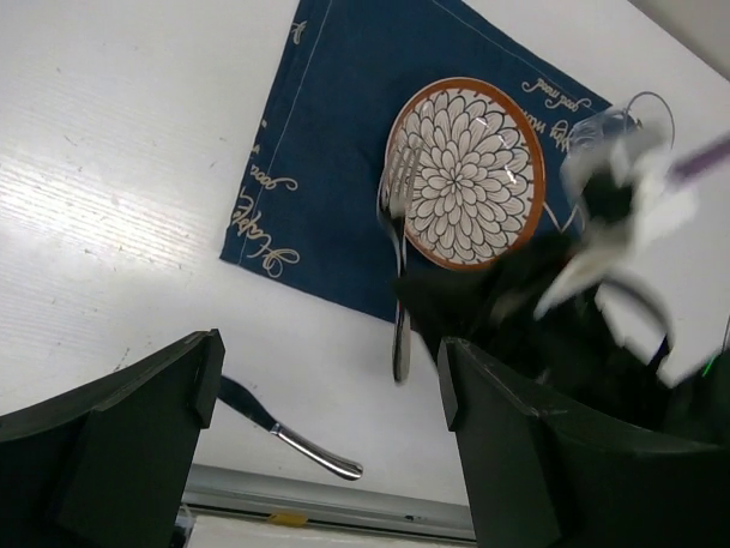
gap between jaw tips and the orange-rimmed patterned plate near [466, 174]? Give it in inches. about 17.1 inches
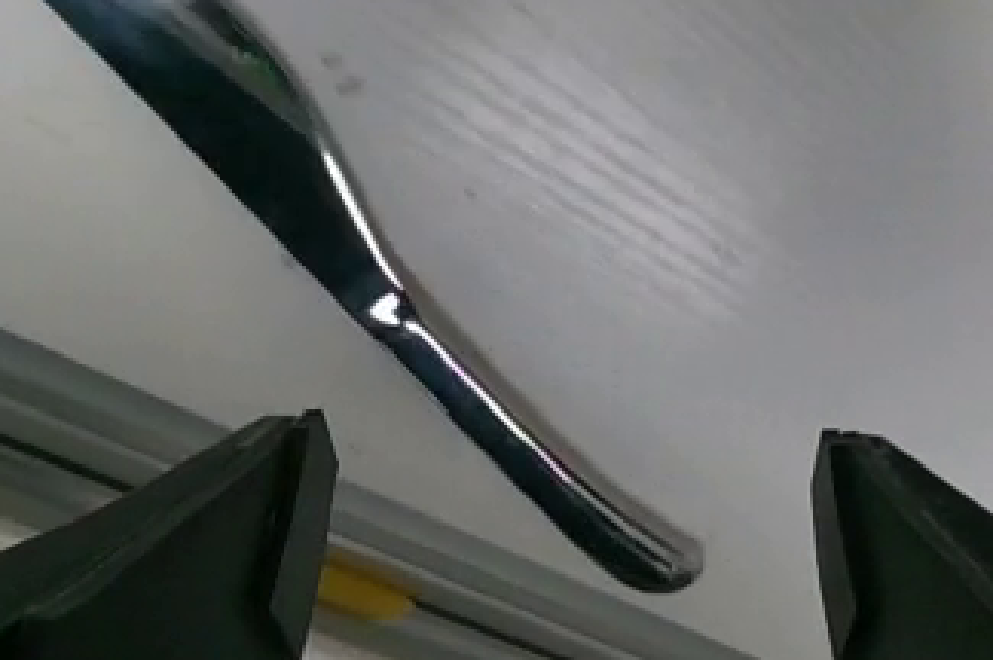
gap between jaw tips and the knife near [249, 148]? Give it in inches. about 3.6 inches
